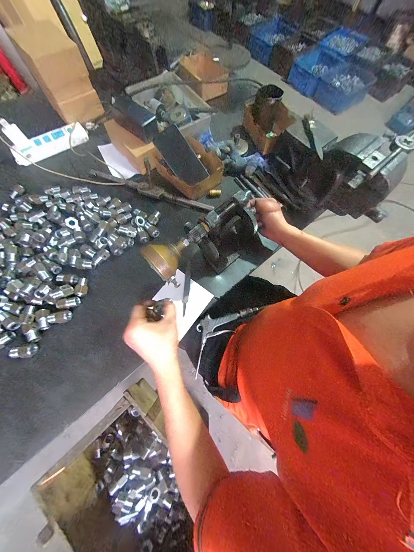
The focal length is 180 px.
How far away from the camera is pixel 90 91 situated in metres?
0.536

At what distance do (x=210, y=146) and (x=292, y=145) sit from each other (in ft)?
0.742

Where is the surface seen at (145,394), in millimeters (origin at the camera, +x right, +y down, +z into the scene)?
(-160, 307, 477)

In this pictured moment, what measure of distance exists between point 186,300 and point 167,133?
1.426 ft

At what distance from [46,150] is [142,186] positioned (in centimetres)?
30.9

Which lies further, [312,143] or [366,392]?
[312,143]

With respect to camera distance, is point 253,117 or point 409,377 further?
point 253,117

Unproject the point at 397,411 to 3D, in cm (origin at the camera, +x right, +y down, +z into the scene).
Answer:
(12.7, 9.1, 12.3)

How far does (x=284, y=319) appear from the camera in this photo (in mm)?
310

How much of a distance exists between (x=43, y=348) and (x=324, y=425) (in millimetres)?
496

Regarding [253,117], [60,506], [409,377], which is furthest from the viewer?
[253,117]

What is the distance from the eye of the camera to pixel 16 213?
0.472 metres

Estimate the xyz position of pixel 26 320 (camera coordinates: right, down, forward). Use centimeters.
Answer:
(-38.1, 9.5, 38.8)

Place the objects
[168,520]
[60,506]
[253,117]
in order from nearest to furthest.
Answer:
[60,506] → [168,520] → [253,117]

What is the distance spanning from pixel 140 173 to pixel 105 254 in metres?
0.283

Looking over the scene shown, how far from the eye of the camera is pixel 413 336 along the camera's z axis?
5.56 inches

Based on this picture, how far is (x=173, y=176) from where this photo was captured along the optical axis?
49.5 cm

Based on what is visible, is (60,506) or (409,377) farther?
(60,506)

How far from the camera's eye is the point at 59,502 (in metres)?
0.377

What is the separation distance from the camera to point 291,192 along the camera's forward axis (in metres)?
0.537

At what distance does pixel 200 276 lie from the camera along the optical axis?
1.479 feet

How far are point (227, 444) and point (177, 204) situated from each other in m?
1.030

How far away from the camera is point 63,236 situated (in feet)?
1.501
